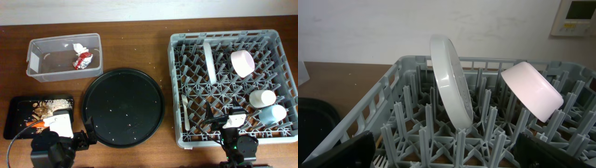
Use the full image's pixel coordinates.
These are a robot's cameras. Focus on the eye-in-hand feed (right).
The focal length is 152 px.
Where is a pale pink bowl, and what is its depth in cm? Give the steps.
Position in the image: (533, 91)
Opposite edges: (510, 68), (553, 111)
Apparent size = √((553 - 510)² + (111 - 68)²) = 61 px
Real size ≈ 10.1 cm
Distance = focal length · real size / apparent size = 152 · 10.1 / 61 = 25.2 cm
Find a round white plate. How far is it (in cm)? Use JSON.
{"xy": [451, 79], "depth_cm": 20.6}
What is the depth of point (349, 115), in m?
0.213
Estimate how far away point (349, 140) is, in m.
0.075
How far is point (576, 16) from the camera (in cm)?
52.0
